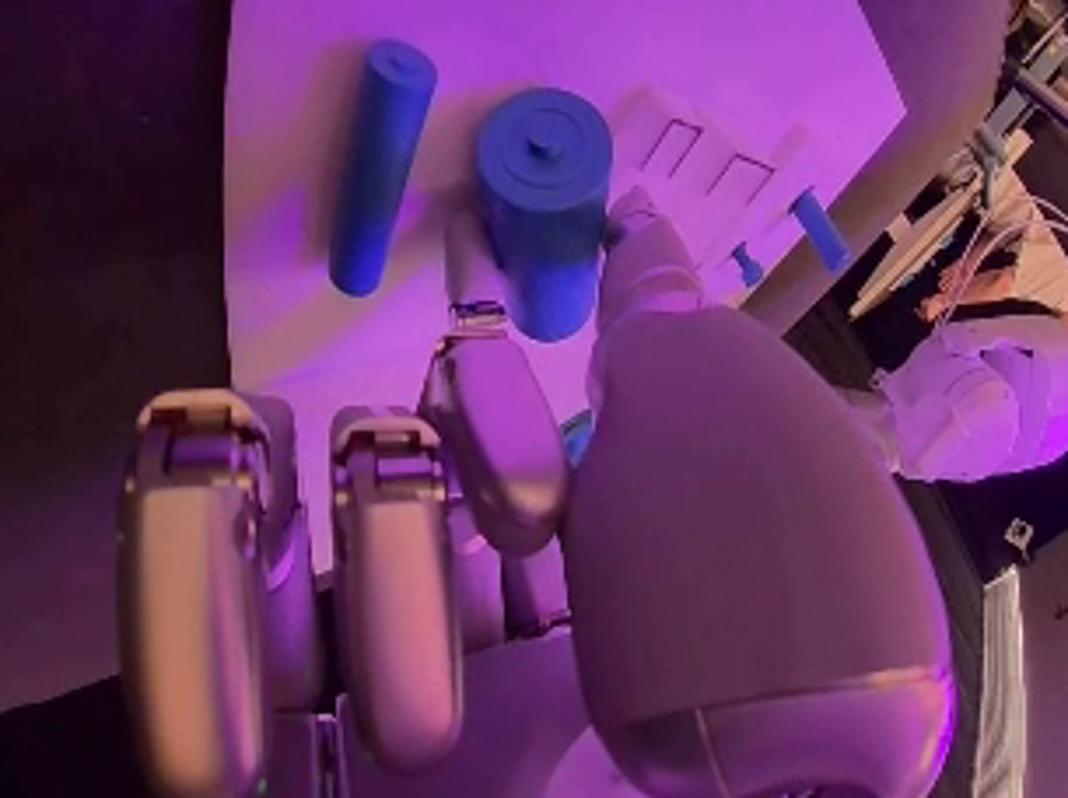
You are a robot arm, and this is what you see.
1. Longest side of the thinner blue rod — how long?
roughly 50mm
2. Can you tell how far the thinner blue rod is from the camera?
roughly 87mm
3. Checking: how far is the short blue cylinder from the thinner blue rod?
roughly 36mm
